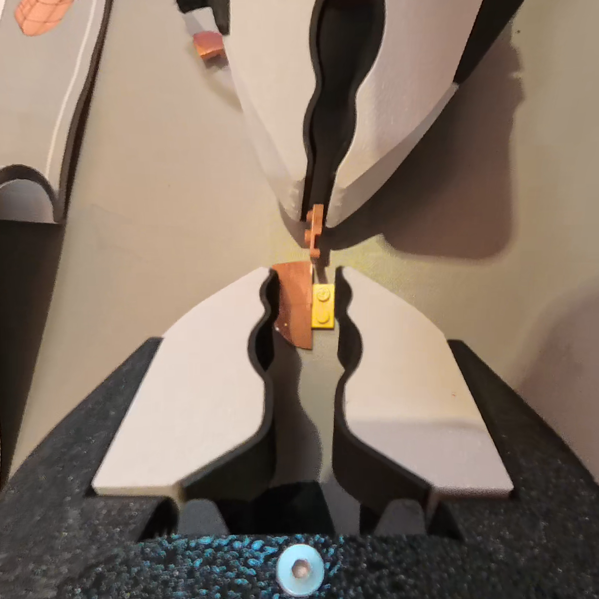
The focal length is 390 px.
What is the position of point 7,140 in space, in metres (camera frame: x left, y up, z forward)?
(0.127, 0.069, 0.174)

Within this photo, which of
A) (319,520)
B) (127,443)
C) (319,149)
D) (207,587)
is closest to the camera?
(207,587)

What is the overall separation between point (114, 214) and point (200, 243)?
0.135 ft

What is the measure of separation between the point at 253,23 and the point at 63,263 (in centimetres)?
12.2

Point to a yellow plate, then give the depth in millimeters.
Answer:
[323,307], 145 millimeters

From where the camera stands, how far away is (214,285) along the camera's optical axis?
0.506ft

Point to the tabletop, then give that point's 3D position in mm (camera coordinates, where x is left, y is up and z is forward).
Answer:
(168, 242), at (53, 23, 160)

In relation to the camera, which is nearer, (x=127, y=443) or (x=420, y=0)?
(x=127, y=443)

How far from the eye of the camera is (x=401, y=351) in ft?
0.293

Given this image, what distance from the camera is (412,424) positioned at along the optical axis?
7.2 centimetres

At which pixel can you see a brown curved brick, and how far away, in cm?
[294,307], 14.7 cm

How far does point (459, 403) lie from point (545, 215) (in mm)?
99

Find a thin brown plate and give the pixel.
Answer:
(315,237)

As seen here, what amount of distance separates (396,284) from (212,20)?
0.143 metres

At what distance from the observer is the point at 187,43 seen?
0.575 ft

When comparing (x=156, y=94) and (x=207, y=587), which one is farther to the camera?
(x=156, y=94)

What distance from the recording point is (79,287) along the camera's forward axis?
0.163 m

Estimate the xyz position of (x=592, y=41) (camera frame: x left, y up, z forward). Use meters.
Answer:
(-0.112, 0.098, 0.147)

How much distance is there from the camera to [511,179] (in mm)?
143

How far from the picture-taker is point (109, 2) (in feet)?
0.607

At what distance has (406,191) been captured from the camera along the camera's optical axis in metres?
0.149
